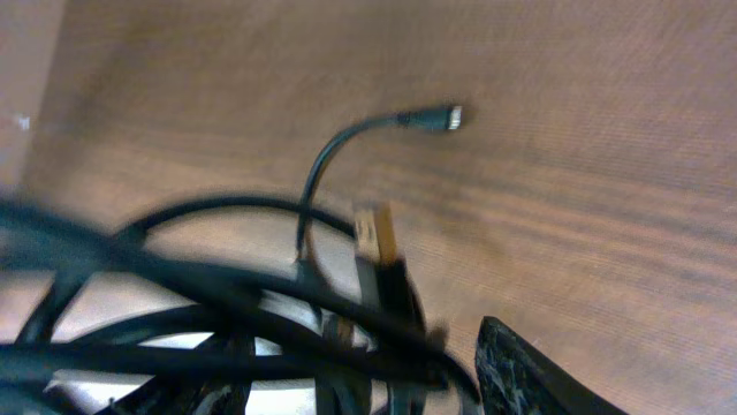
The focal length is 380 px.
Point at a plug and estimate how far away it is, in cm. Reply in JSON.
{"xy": [441, 117], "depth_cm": 24.3}
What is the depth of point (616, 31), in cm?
19.7
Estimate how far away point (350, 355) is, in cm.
8.9
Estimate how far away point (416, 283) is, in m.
0.239
